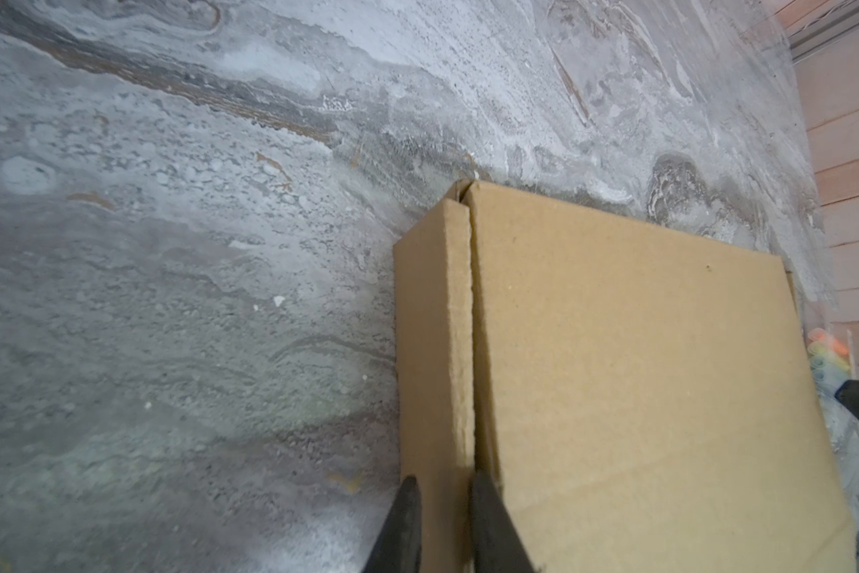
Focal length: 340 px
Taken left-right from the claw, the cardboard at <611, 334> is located 6.5 cm right.
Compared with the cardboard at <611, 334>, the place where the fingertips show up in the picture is lower.
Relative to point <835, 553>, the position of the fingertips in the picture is higher.
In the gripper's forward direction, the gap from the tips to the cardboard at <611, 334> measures 4.9 cm.
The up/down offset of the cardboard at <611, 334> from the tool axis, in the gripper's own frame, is 1.8 cm up.
